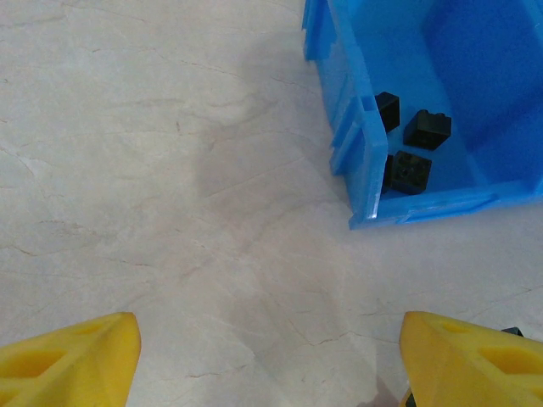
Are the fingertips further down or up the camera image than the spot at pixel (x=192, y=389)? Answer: up
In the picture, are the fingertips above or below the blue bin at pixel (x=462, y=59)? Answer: below
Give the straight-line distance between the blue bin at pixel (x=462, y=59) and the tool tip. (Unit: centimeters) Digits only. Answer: 33.0
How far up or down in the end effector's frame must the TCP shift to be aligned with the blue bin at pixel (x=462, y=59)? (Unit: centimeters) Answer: 5.9 up
